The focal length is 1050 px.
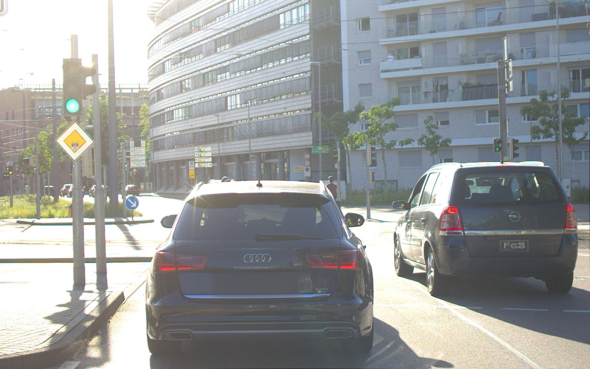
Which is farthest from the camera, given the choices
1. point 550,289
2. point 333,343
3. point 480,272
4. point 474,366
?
point 550,289

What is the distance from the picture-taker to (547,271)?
1170 cm

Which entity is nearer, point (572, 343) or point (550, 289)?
point (572, 343)

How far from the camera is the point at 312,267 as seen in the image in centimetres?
763

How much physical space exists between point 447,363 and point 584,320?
10.0 ft

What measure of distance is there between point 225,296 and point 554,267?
5.60 meters

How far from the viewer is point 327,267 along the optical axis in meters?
7.65

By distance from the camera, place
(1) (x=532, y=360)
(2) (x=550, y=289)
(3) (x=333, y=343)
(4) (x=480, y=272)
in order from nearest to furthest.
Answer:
(3) (x=333, y=343)
(1) (x=532, y=360)
(4) (x=480, y=272)
(2) (x=550, y=289)

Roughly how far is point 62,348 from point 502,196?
561cm

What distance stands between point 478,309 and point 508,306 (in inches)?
16.0

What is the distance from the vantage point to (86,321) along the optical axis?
10135 millimetres

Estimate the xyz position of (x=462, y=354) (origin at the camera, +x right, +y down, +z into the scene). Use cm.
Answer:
(141, 144, 880)

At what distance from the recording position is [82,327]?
9.70 m

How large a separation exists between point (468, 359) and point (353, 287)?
1514 millimetres

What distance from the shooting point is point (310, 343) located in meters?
7.47

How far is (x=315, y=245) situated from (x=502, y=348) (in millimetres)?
2434

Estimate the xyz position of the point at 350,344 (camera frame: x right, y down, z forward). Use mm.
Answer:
(421, 1191, 7727)

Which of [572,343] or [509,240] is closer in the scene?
[572,343]

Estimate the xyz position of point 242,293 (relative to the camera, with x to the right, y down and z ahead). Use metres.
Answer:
(-0.36, 0.80, 7.58)

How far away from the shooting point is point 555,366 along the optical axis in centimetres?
834

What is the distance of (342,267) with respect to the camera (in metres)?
7.63

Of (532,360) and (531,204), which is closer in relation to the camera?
(532,360)

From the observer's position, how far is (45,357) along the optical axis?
26.9 feet
